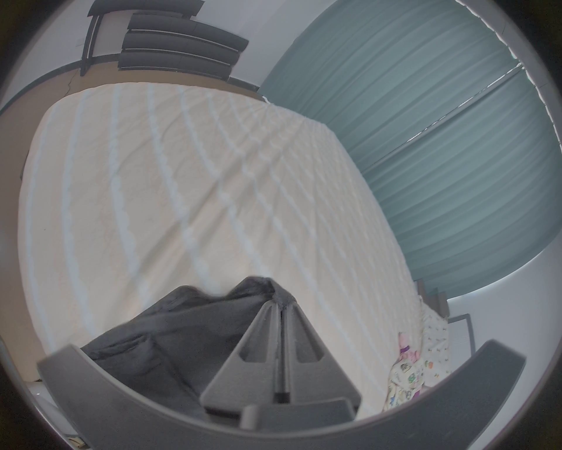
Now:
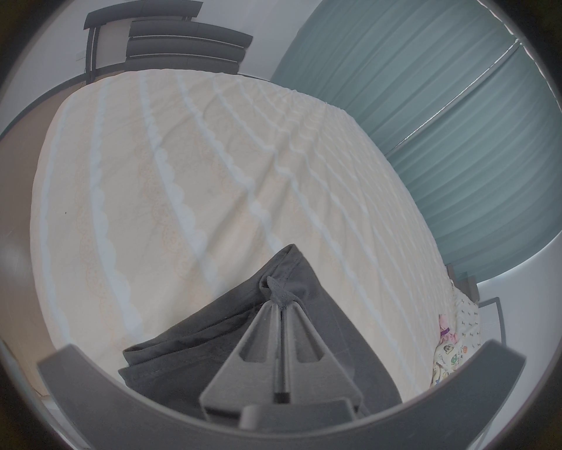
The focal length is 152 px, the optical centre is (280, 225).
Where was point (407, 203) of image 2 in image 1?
[376, 222]
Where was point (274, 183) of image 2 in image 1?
[211, 210]
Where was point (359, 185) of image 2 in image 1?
[315, 206]
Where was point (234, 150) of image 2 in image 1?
[180, 176]
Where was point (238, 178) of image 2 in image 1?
[177, 206]
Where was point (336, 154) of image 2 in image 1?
[297, 174]
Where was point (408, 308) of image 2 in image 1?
[353, 329]
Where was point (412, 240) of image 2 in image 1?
[373, 260]
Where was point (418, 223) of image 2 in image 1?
[385, 241]
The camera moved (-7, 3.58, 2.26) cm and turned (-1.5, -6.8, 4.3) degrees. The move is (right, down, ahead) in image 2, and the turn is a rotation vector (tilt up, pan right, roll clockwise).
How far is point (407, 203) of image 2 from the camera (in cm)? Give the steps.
Match in image 1: (376, 222)
Lens distortion: too large to triangulate
Estimated depth ≈ 65.5 cm
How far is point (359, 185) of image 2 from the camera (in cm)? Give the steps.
Match in image 1: (315, 206)
Lens distortion: too large to triangulate
Estimated depth ≈ 36.2 cm
